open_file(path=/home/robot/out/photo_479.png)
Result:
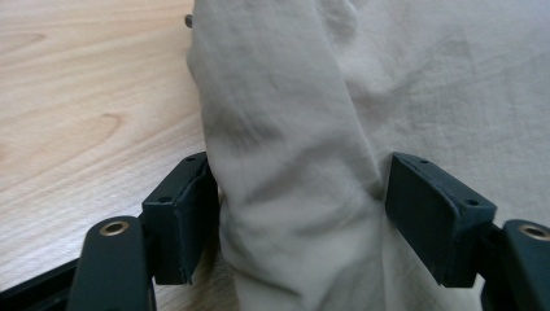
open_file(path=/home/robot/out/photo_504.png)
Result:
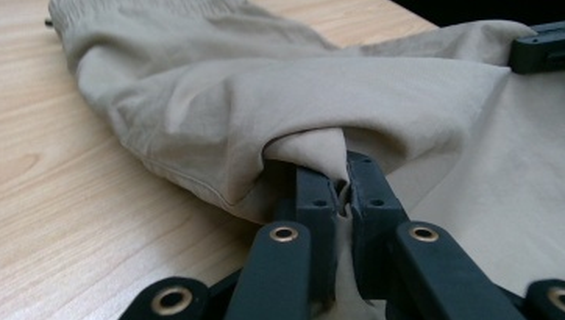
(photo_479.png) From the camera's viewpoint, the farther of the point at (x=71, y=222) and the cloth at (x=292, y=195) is the point at (x=71, y=222).
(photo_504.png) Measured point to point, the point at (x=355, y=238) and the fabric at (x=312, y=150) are 2.7 cm apart.
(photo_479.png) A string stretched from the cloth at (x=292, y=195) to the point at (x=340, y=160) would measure 1.8 cm.
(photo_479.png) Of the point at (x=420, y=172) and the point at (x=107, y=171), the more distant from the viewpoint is the point at (x=107, y=171).
